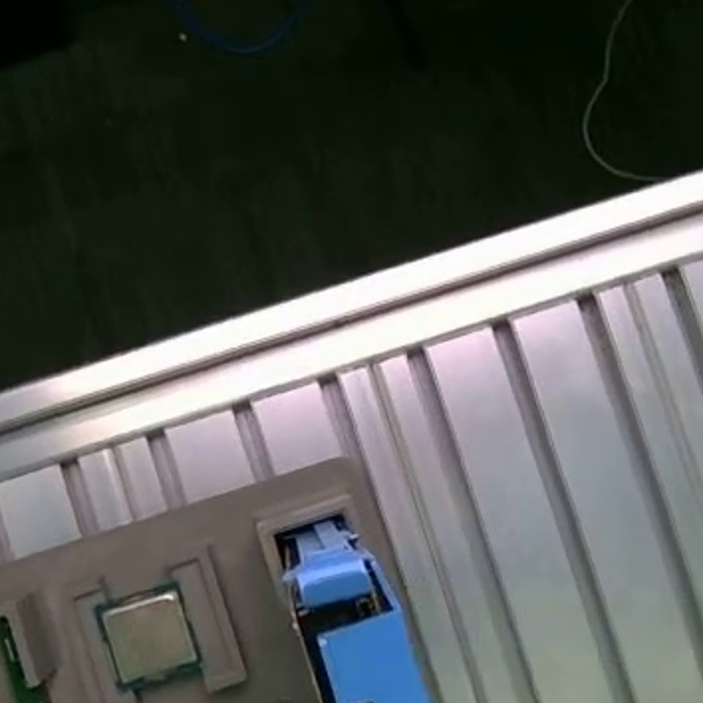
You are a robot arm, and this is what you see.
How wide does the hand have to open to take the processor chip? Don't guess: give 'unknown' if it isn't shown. 3.4 cm
